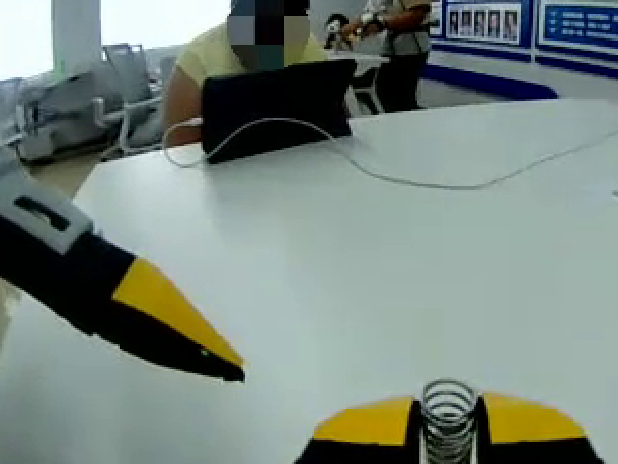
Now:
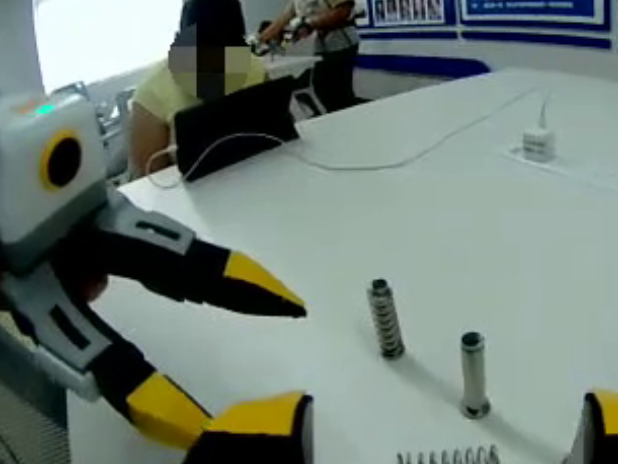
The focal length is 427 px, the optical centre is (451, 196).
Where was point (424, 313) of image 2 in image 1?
hidden
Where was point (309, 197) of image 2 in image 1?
[351, 211]
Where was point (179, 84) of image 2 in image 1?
[226, 53]
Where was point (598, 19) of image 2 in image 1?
out of view
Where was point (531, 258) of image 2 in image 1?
out of view
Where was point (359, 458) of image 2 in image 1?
out of view
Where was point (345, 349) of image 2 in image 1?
out of view
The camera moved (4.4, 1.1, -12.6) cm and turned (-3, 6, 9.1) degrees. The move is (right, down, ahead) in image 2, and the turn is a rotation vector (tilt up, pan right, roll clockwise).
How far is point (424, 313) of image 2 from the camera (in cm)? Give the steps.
Same point in image 1: hidden, so can't triangulate
Estimated depth ≈ 30.8 cm
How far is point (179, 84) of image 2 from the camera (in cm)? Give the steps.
Same point in image 1: (226, 53)
Lens distortion: too large to triangulate
Estimated depth ≈ 81.1 cm
